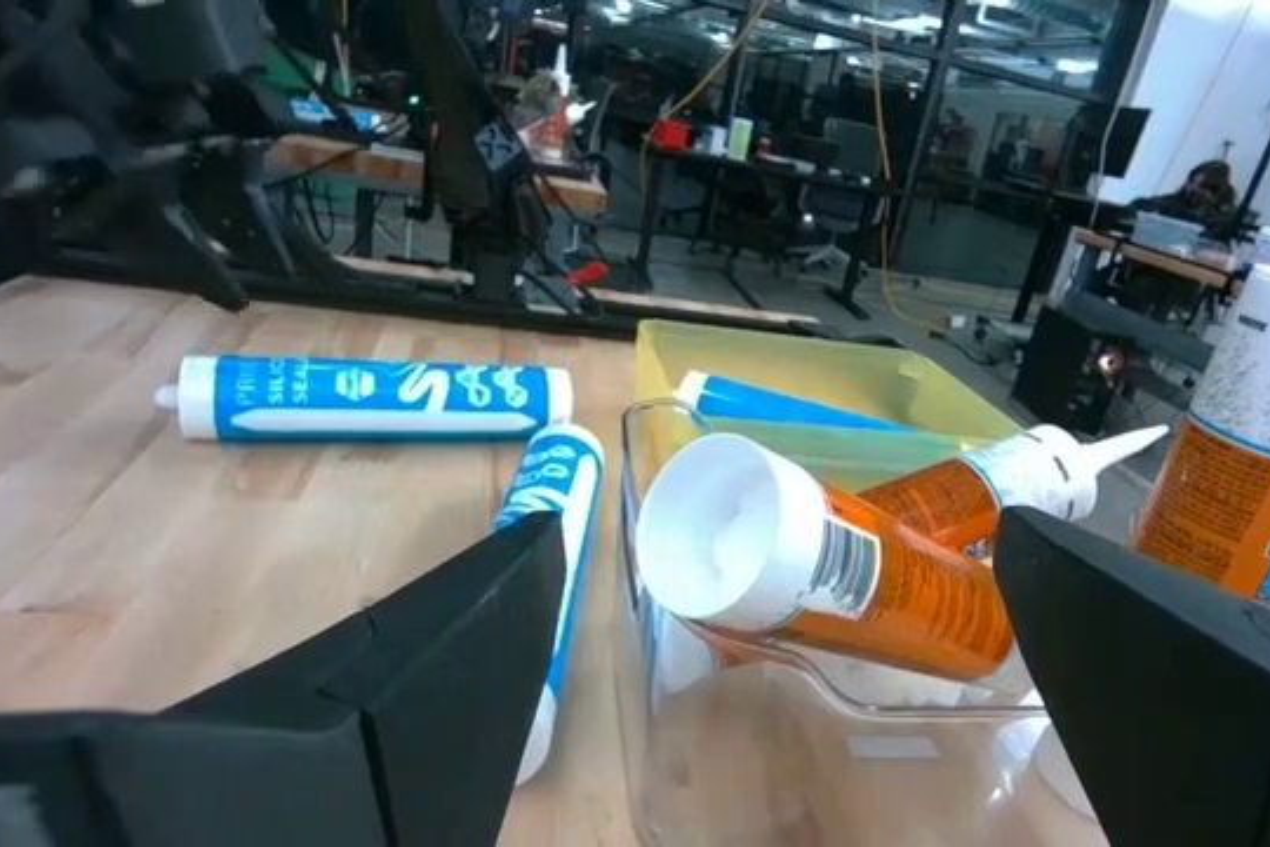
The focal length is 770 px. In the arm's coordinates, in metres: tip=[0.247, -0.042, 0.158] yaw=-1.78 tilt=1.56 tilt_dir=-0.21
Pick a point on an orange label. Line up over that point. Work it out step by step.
Orange label: pixel (1238, 497)
Where the gripper would land: below the picture
Offset right in the picture: about 0.167 m
Offset up in the picture: about 0.127 m
Picture right, in the arm's axes = (cos(yaw), sin(yaw)) = (cos(-1.78), sin(-1.78)) = (-0.208, -0.978)
Picture up, in the arm's axes = (-sin(yaw), cos(yaw)) = (0.978, -0.208)
Move = offset right * picture right + offset up * picture up = 0.167 * (-0.208, -0.978) + 0.127 * (0.978, -0.208) = (0.089, -0.190) m
Target = tip + move = (0.247, -0.042) + (0.089, -0.190) = (0.336, -0.232) m
Length of the move = sqrt(0.089^2 + (-0.190)^2) = 0.210 m
Already lined up (within 0.02 m)? 0.210 >= 0.02, so no
